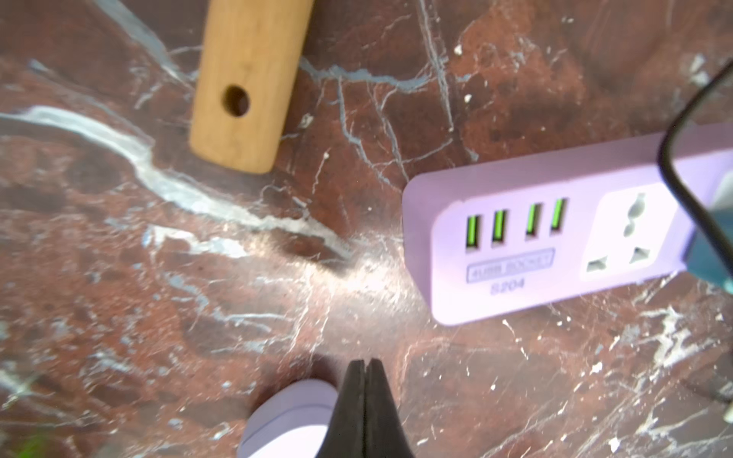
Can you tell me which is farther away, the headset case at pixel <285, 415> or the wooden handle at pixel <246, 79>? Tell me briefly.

Probably the headset case.

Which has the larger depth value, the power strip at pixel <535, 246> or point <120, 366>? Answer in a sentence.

Point <120, 366> is deeper.

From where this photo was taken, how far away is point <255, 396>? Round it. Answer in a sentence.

I'd estimate 14 cm.

